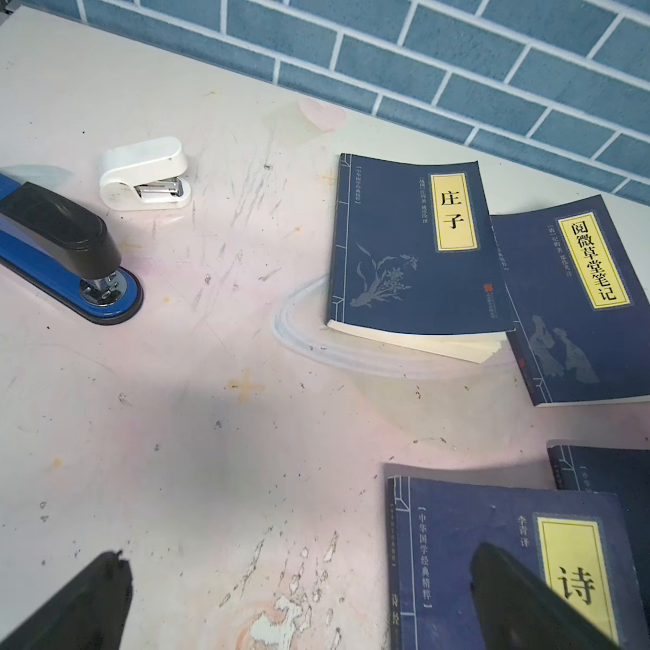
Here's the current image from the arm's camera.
Question: To reach the dark blue book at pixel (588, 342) in this image, which way should the small white stapler go vertically?
Answer: down

Question: Tell me if the fingertips are on the left or right side of the small white stapler as seen in the image.
Answer: right

Question: Tell me: which way should the gripper move sideways to line up with the dark blue book, left or right?
Answer: right

